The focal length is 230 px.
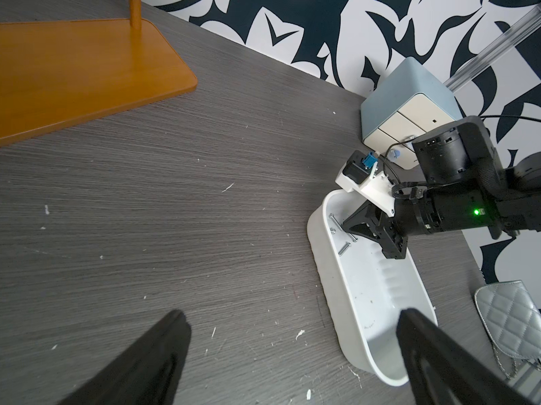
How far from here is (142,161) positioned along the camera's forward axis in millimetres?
304

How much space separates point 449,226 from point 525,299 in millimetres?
402

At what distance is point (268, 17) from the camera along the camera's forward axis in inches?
18.51

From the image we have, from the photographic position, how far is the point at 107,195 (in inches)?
10.73

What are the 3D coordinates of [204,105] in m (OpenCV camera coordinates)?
(-0.109, -0.153, 0.384)

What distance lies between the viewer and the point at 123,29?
1.180ft

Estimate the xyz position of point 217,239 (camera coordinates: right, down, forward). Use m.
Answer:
(-0.068, 0.045, 0.306)

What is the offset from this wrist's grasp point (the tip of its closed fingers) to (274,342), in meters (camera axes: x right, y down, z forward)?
(-0.002, 0.115, 0.190)

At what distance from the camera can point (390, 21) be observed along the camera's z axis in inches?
20.52

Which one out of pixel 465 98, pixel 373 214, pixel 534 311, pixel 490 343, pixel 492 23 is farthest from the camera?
pixel 465 98

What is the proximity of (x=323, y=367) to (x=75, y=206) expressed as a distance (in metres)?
0.343

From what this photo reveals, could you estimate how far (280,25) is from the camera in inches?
19.23

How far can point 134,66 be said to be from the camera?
341mm

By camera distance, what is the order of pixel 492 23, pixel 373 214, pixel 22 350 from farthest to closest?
pixel 492 23
pixel 373 214
pixel 22 350

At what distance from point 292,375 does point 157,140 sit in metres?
0.335

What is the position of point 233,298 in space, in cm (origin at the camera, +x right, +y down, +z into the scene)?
(-4.4, 11.0, 28.6)

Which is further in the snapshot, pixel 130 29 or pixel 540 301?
pixel 540 301

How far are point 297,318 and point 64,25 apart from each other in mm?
485

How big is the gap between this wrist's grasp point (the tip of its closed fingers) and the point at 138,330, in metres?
0.210

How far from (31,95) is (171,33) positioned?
9.56 inches

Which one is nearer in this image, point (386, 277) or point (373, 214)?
point (373, 214)

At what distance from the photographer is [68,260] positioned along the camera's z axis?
237 millimetres

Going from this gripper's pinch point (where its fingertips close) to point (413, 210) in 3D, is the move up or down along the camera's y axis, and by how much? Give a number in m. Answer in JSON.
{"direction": "up", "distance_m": 0.039}

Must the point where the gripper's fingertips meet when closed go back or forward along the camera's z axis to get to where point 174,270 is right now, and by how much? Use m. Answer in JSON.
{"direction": "forward", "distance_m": 0.175}

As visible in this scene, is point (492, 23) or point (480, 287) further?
point (492, 23)

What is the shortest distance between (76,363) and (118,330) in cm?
3.3

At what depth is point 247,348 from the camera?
27.1cm
